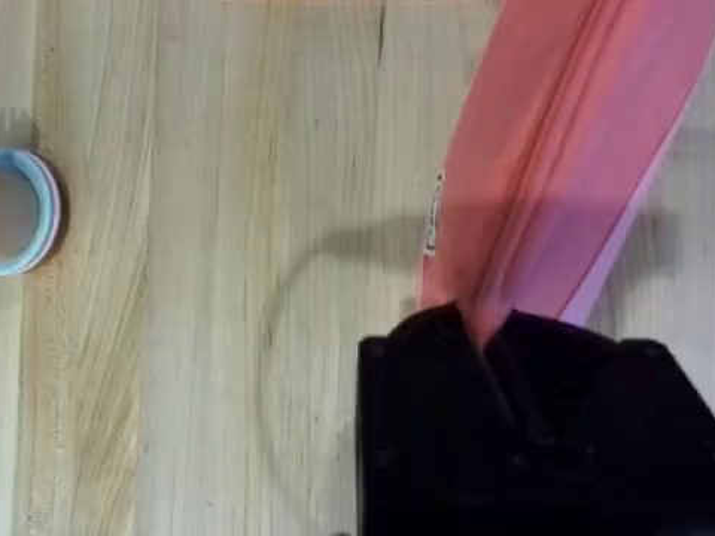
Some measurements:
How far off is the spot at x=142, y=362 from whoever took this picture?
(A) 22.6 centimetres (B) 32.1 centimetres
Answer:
(B)
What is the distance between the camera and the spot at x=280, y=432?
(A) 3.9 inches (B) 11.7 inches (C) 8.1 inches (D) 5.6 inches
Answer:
(B)
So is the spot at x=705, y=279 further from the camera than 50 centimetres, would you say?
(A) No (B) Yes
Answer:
(A)
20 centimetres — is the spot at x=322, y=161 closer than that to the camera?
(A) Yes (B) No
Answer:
(B)
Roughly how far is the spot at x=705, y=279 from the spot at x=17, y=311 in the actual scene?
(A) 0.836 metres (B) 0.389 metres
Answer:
(B)
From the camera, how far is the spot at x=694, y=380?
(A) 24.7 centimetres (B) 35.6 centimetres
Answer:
(A)
